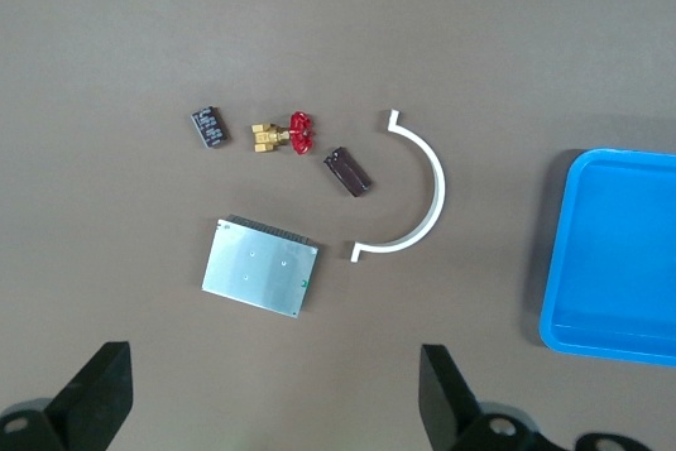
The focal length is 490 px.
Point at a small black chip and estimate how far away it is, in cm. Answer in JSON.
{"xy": [207, 120], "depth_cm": 61.5}
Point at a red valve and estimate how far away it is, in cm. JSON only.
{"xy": [300, 129], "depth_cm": 58.8}
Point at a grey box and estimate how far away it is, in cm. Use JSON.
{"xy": [260, 263], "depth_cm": 62.1}
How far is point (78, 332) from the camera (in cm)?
69.8
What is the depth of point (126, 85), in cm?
63.5
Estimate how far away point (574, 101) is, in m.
0.597
